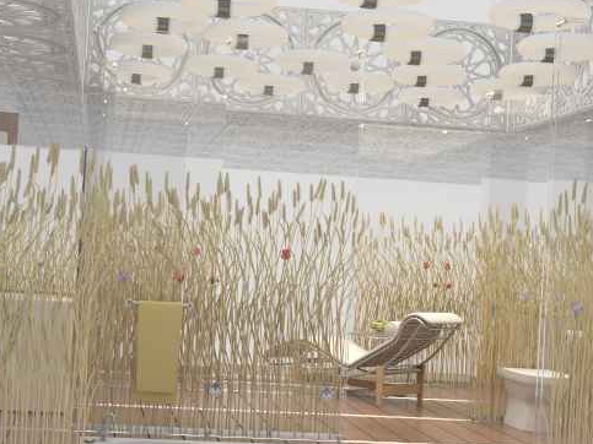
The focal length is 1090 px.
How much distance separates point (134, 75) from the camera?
699 cm

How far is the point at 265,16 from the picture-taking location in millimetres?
12303

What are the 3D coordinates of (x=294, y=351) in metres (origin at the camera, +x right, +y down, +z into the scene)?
(-0.02, 0.85, 7.13)

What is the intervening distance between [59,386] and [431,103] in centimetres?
751

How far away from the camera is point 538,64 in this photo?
10059 millimetres

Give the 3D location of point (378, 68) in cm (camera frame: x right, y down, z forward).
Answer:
(93, -175, 1252)

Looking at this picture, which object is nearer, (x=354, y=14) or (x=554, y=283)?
(x=554, y=283)

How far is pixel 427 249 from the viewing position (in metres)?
11.2

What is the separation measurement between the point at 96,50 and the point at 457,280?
6338 millimetres

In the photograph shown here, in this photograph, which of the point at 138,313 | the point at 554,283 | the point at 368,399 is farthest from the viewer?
the point at 368,399

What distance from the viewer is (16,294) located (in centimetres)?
560

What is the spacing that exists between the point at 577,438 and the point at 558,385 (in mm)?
314

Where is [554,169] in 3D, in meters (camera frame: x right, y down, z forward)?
(1.42, -0.29, 6.15)

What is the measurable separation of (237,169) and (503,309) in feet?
9.12

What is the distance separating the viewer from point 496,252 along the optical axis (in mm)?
8700

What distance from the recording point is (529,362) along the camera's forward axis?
28.6ft

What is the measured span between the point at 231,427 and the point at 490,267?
2.73 meters

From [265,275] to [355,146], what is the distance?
1.04 meters

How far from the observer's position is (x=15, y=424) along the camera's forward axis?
18.3ft

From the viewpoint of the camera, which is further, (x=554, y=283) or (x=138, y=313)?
(x=138, y=313)

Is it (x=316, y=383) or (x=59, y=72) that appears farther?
(x=316, y=383)

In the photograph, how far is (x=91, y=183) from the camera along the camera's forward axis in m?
5.69

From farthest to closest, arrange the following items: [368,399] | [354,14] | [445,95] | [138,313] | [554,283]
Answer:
1. [445,95]
2. [368,399]
3. [354,14]
4. [138,313]
5. [554,283]
